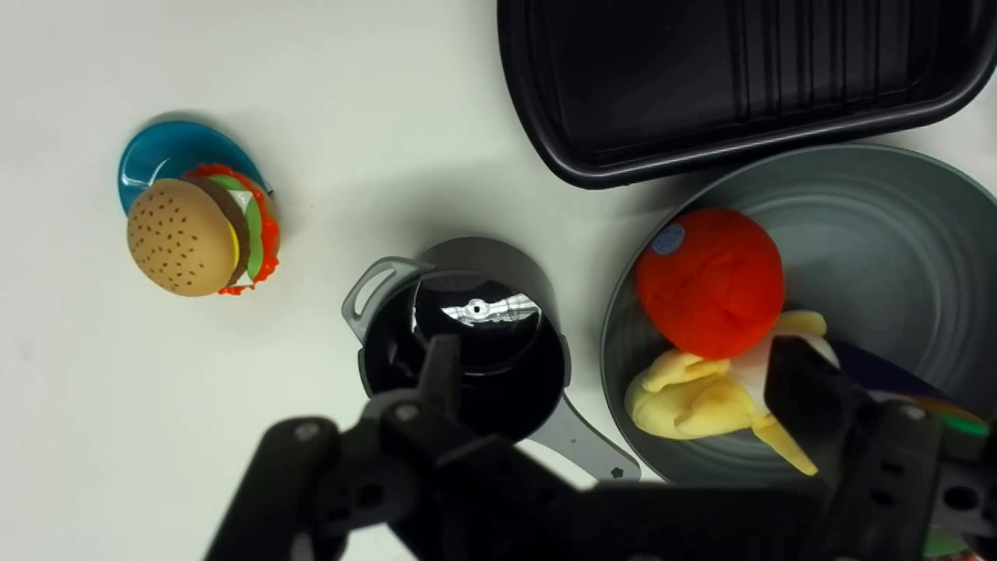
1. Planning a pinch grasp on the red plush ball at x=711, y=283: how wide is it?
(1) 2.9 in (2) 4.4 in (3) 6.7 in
(1)
